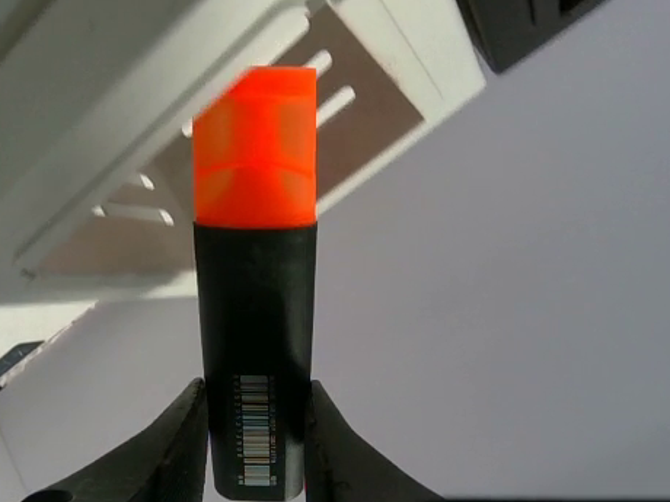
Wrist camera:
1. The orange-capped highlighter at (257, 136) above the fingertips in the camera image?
yes
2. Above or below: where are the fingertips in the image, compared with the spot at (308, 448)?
above
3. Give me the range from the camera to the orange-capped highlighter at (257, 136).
around 11.2 cm
